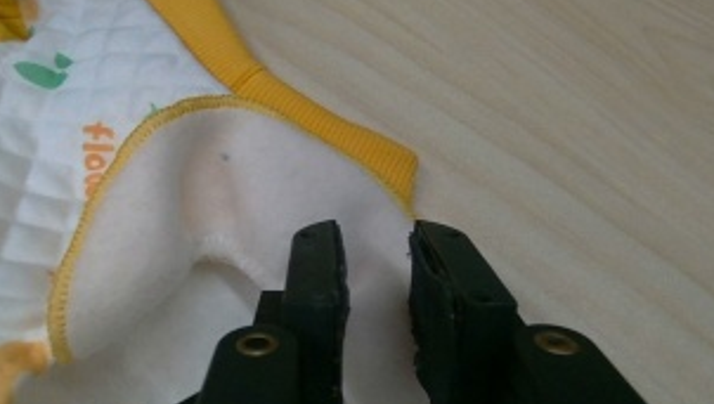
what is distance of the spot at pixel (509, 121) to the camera 16.5 centimetres
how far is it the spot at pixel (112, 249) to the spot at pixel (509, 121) 12.3 centimetres
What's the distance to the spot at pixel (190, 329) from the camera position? 10.6 centimetres
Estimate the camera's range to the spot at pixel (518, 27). 18.1 centimetres
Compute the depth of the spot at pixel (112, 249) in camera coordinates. 9.2 centimetres
